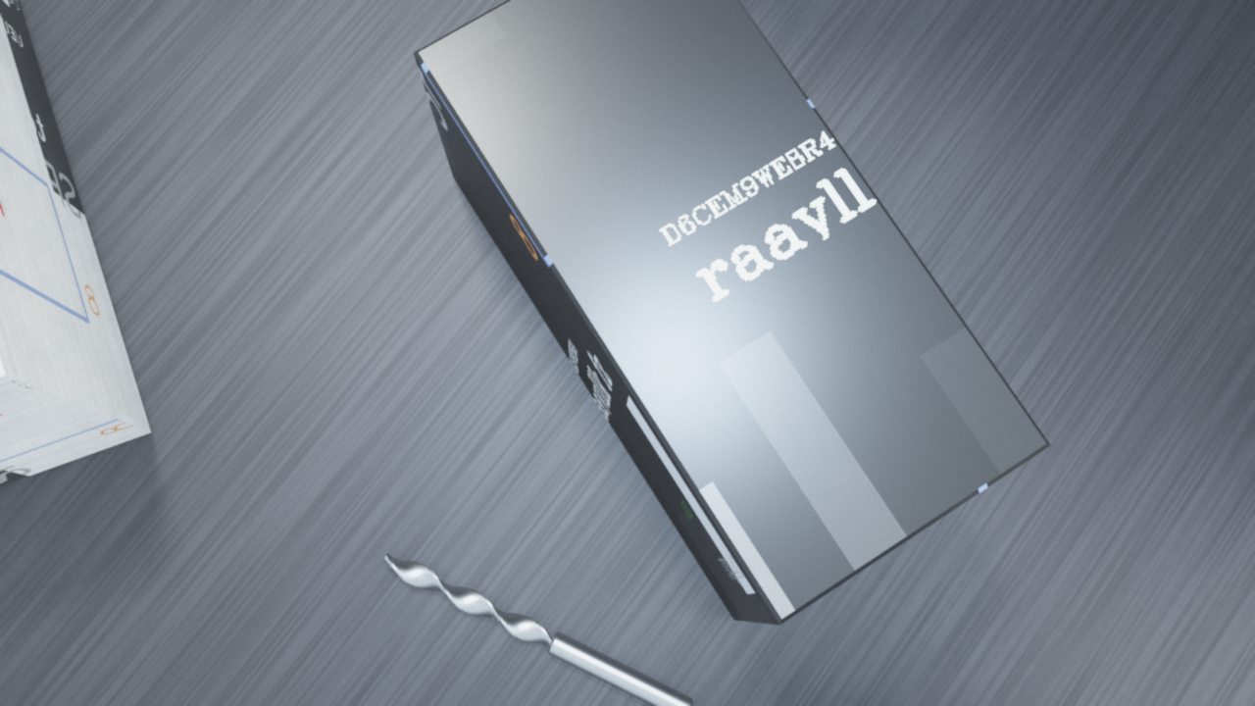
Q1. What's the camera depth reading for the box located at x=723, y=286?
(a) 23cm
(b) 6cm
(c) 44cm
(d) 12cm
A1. (a) 23cm

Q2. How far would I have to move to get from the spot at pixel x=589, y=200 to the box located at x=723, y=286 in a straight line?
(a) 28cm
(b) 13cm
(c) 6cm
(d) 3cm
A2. (d) 3cm

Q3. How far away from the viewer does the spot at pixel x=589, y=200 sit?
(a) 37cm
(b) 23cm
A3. (b) 23cm

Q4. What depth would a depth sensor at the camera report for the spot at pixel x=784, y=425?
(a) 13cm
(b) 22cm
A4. (b) 22cm

